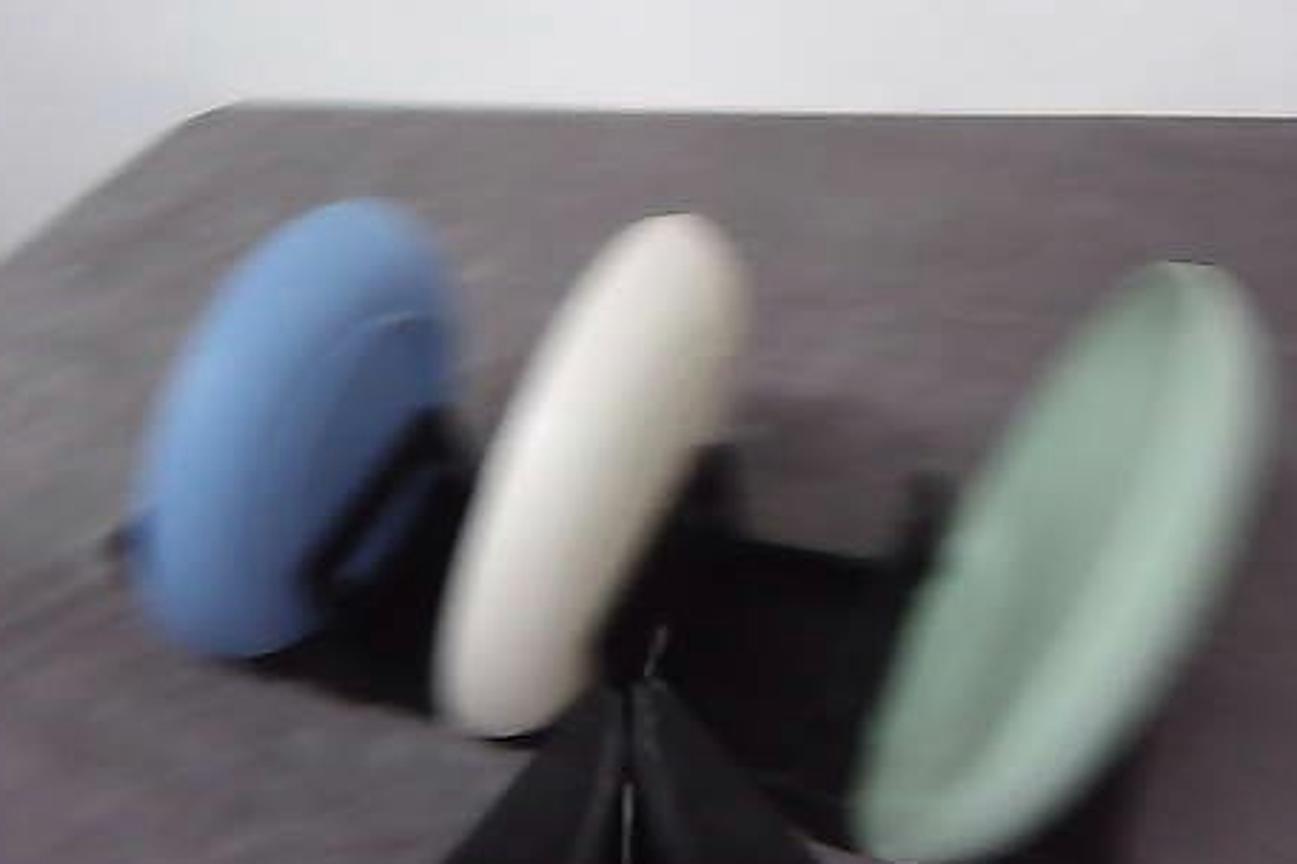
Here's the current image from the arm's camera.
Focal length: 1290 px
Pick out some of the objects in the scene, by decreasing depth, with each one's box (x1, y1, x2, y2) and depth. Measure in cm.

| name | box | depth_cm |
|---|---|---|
| blue plate | [131, 200, 453, 659] | 46.9 |
| green plate | [849, 262, 1271, 864] | 43.6 |
| white plate | [433, 214, 750, 736] | 38.4 |

